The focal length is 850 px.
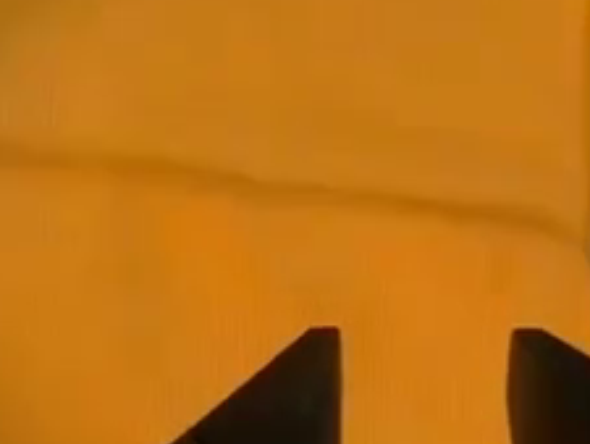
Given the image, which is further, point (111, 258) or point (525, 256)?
point (525, 256)

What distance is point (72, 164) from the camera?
0.205 meters

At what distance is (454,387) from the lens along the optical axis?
0.772 ft

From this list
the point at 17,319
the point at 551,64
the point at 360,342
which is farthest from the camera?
the point at 551,64

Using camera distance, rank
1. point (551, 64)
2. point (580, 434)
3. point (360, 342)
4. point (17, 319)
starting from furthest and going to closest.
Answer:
point (551, 64) > point (360, 342) > point (17, 319) > point (580, 434)

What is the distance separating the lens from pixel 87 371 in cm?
19.9

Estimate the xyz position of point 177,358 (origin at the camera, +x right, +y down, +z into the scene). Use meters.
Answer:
(-0.028, 0.033, 0.207)

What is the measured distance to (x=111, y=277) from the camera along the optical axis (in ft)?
0.670

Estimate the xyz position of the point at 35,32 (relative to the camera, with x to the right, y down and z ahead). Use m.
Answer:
(-0.061, -0.044, 0.205)

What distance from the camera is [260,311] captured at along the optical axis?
0.217m

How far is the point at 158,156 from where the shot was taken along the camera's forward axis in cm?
21.3

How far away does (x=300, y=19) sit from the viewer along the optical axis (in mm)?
234

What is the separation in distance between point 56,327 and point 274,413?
13.1 cm

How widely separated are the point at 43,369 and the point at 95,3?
0.088 meters

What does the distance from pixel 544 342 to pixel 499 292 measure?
152mm

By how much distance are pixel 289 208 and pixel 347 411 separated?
55 millimetres

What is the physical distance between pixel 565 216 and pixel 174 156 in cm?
12.3

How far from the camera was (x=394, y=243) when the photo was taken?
0.235 m

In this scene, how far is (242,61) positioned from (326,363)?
14.6cm

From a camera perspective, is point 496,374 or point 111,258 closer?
point 111,258

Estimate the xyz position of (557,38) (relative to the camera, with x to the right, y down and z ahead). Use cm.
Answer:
(8.5, -5.9, 26.8)

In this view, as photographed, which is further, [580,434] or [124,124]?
[124,124]

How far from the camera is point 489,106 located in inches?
10.01
